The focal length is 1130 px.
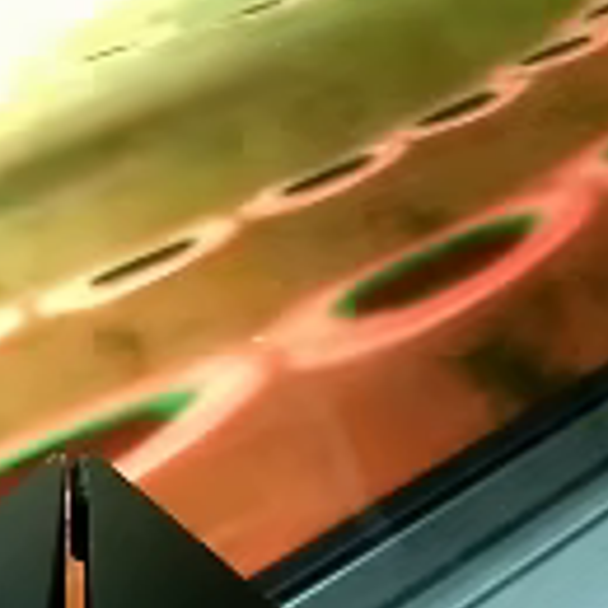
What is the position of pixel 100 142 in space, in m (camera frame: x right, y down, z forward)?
(-0.083, -0.066, 0.456)

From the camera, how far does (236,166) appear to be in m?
0.480

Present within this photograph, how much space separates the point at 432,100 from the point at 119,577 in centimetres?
42.8

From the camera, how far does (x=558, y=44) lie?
1.797 feet

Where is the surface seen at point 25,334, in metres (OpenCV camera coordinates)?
(-0.111, 0.012, 0.443)

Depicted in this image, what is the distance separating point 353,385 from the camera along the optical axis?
496 millimetres

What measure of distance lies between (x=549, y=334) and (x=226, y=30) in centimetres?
20.6

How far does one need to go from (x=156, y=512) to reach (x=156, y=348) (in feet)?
1.078

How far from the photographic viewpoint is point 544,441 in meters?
0.528

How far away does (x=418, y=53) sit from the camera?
0.518 metres

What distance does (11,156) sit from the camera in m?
0.442

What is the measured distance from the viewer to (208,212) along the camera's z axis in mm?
474

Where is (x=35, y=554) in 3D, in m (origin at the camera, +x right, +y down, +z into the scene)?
(-0.030, 0.028, 0.123)

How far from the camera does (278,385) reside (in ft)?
1.584

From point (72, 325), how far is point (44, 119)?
0.084 meters

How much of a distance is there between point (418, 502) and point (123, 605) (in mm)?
402

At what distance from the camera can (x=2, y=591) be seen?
4.43 inches

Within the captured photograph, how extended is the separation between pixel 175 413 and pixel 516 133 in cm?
21.2
